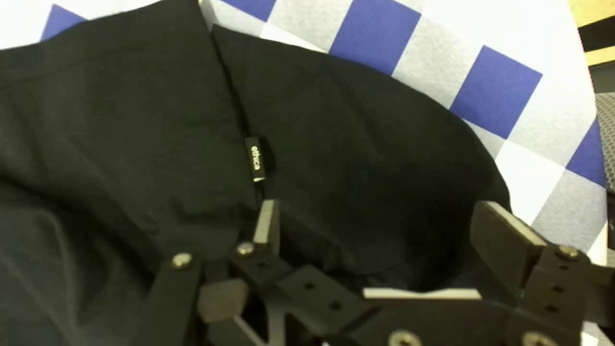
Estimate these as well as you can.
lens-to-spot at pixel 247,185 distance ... 9in.
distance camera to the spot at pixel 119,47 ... 8in.
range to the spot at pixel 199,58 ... 8in.
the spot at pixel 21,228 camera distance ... 8in.
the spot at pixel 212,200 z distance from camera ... 9in.
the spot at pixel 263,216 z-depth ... 6in.
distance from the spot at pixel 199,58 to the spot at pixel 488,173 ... 7in.
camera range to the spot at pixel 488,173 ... 8in.
